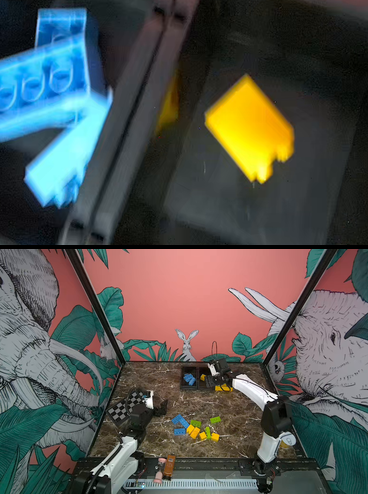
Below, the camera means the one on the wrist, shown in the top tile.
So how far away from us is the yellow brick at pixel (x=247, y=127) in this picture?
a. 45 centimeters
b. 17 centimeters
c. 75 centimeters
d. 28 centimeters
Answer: b.
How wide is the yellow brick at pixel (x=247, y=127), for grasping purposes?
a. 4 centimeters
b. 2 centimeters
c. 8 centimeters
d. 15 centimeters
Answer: a.
